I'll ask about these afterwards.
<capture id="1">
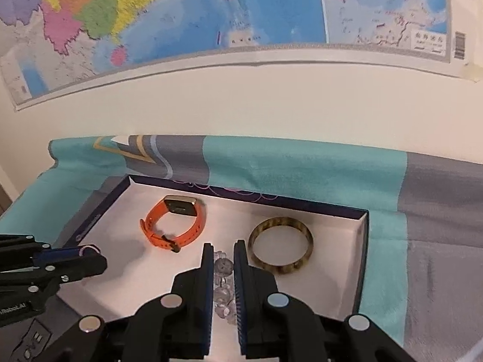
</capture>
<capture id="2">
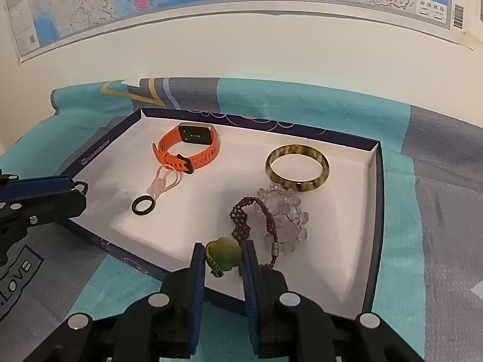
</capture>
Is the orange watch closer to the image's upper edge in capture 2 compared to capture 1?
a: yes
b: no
a: yes
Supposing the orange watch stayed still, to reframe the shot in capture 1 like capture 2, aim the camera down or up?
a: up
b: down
b: down
